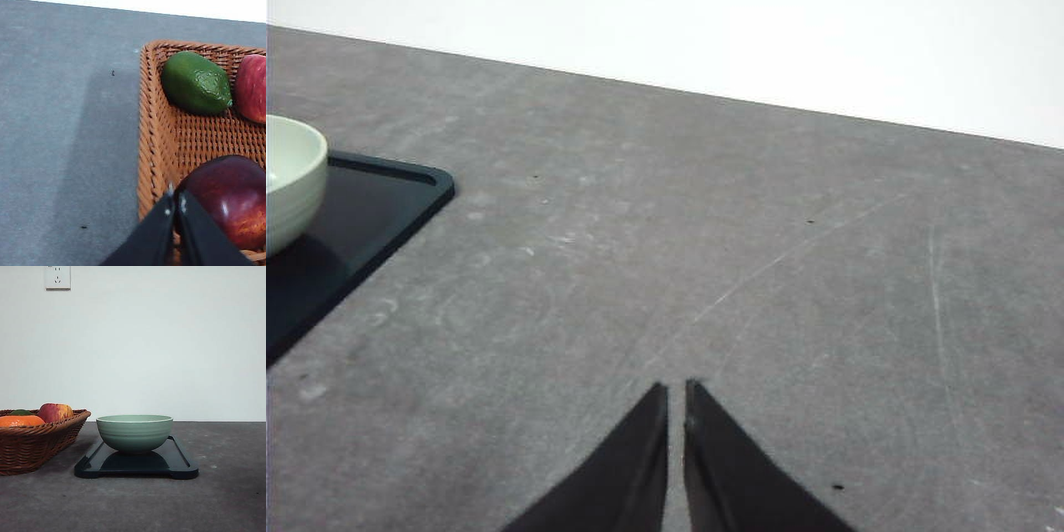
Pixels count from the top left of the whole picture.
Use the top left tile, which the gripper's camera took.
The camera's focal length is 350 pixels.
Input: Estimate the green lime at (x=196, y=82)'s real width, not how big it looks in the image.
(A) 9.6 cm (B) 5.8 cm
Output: (B) 5.8 cm
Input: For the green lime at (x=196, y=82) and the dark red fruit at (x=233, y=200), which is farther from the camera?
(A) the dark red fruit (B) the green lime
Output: (B) the green lime
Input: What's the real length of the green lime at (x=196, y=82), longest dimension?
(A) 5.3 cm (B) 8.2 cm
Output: (B) 8.2 cm
